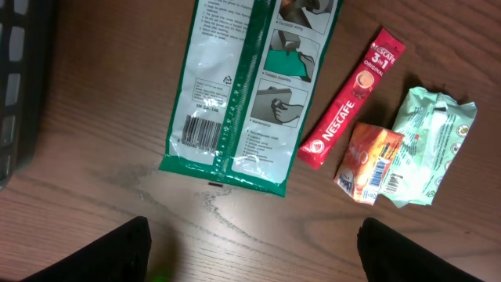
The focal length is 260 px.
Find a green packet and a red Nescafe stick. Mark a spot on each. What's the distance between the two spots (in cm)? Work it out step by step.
Green packet: at (434, 121), depth ~ 26.2 cm
Red Nescafe stick: at (387, 48), depth ~ 25.5 cm
Gap across the image ~ 9.1 cm
Depth gap = 26.2 - 25.5 = 0.7 cm
Distance = sqrt(gap across the image**2 + depth gap**2) = sqrt(9.1**2 + 0.7**2) = 9.1 cm
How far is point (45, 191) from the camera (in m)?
0.277
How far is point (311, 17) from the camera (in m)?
0.236
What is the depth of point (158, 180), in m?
0.282
